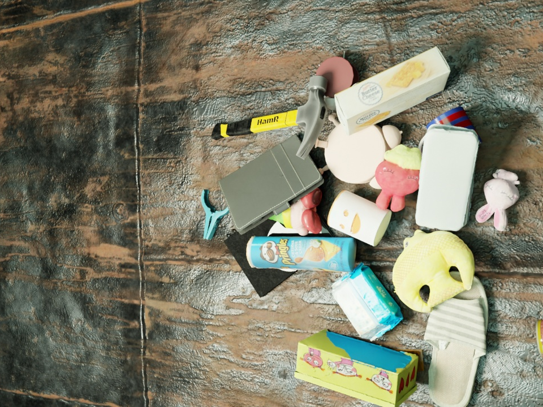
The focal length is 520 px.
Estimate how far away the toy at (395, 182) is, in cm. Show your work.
Opposite edges: (401, 144), (394, 212)
Physical size ~ 13.1 cm
Apparent size = sqrt((401 - 394)**2 + (212 - 144)**2) = 68 px
Depth = focal length * physical size / apparent size = 520 * 13.1 / 68 = 100.2 cm
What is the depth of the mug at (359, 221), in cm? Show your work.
Opposite edges: (331, 205), (386, 229)
Physical size ~ 12.2 cm
Apparent size = sqrt((386 - 331)**2 + (229 - 205)**2) = 60 px
Depth = focal length * physical size / apparent size = 520 * 12.2 / 60 = 105.7 cm
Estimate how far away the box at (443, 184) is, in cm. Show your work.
Opposite edges: (452, 125), (437, 229)
Physical size ~ 19.4 cm
Apparent size = sqrt((452 - 437)**2 + (229 - 125)**2) = 105 px
Depth = focal length * physical size / apparent size = 520 * 19.4 / 105 = 96.1 cm
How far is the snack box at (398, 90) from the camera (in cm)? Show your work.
Opposite edges: (337, 117), (448, 65)
Physical size ~ 23.1 cm
Apparent size = sqrt((448 - 337)**2 + (117 - 65)**2) = 123 px
Depth = focal length * physical size / apparent size = 520 * 23.1 / 123 = 97.7 cm
